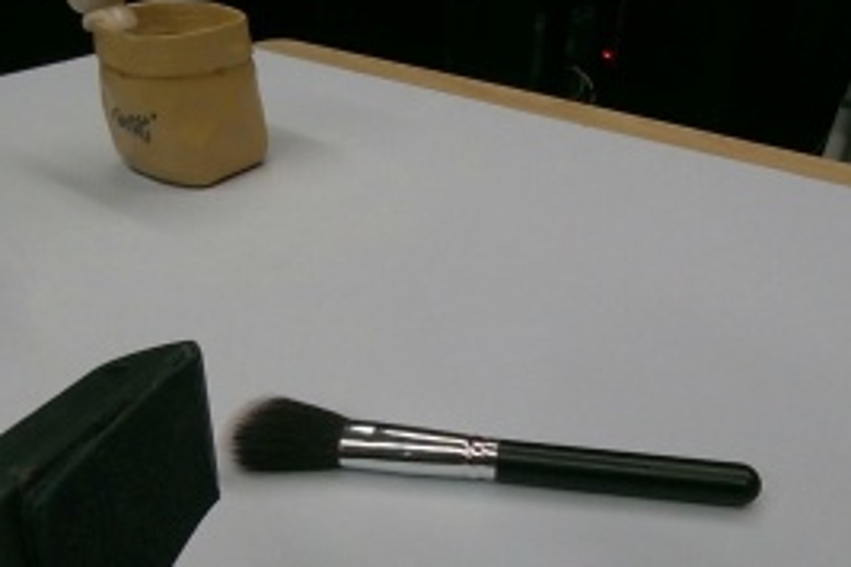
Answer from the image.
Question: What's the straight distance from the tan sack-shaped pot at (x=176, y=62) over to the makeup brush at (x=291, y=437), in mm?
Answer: 223

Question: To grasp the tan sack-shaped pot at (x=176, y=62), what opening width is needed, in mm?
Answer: 78

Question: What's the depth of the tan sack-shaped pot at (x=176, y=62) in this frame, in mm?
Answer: 325

